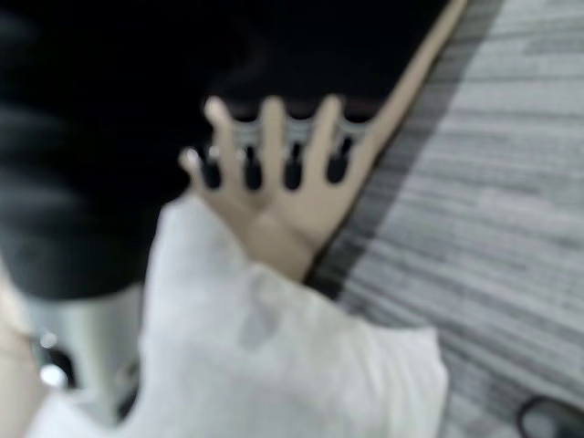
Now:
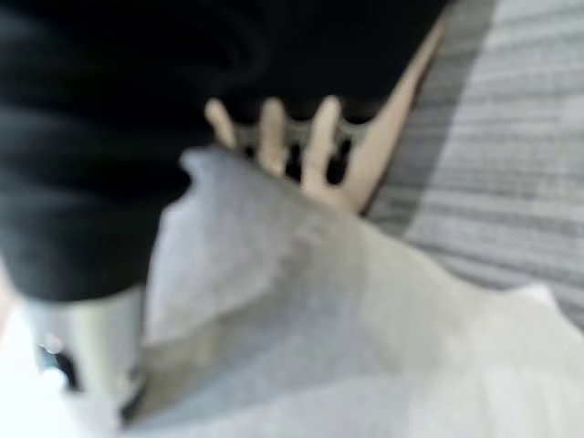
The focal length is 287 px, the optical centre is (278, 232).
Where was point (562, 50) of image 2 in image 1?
[492, 147]
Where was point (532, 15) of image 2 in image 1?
[479, 111]
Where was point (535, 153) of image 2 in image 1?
[451, 227]
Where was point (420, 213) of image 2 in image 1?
[364, 257]
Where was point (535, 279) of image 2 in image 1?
[430, 324]
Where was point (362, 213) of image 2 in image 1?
[323, 247]
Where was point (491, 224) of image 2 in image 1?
[411, 276]
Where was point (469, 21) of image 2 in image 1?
[433, 102]
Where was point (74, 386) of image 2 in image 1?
on the gripper
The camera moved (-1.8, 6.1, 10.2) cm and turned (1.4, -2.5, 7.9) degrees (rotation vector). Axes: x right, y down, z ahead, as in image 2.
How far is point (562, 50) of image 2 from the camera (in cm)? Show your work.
Match in image 1: (492, 147)
Lens distortion: too large to triangulate
Estimated depth ~ 37.0 cm
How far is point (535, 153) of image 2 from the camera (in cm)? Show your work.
Match in image 1: (451, 227)
Lens distortion: small
Corrected for the turn = (451, 227) rotated by (-1.4, 2.5, -7.9) degrees = (466, 209)
Parallax in x = 466 - 535 = -69 px
Pixels from centre = 466 - 278 = 188 px
Depth = (focal length * move right - pixels from centre * move ahead) / parallax = (287 * (-1.8) - 188 * 10.2) / (-69) = (-516.6 - 1917.6) / (-69) = -2434.2 / (-69) = 35.3 cm
